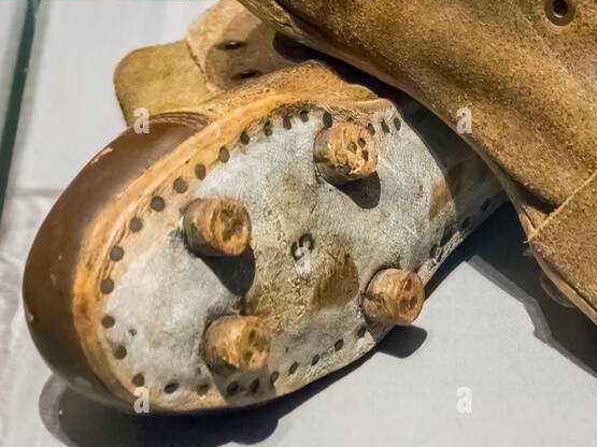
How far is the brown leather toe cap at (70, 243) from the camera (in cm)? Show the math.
Opposite edges: (176, 116), (104, 402)
True size ≈ 8.9 cm
Size in pixels = sqrt((176 - 104)^2 + (402 - 116)^2) = 295 px
Focal length ≈ 2320 px
Depth = focal length * true size / size in pixels = 2320 * 8.9 / 295 = 70.0 cm
